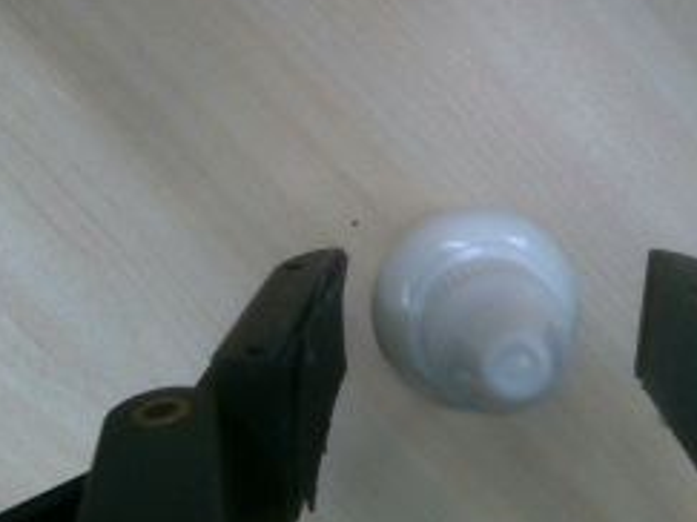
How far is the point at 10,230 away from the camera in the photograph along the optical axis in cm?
15.3

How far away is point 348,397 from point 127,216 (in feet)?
0.215

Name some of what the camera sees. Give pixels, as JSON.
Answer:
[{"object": "small white bottle", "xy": [477, 305]}]

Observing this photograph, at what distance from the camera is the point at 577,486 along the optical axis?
0.478ft

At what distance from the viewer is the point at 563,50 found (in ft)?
0.448

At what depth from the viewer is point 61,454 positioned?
15.7cm

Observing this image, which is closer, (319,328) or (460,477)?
(319,328)

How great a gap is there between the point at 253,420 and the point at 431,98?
0.092 meters

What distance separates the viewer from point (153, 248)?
150 mm

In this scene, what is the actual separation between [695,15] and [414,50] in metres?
0.065

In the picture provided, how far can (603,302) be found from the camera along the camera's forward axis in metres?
0.141

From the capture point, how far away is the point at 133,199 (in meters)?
0.150

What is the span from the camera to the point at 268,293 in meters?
0.090

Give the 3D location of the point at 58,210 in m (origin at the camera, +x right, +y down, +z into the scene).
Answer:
(-0.065, -0.011, 0.151)

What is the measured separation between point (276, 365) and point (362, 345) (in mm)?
77

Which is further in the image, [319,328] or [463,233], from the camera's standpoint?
[463,233]

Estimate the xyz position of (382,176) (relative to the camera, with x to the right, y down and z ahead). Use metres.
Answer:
(0.008, -0.019, 0.143)
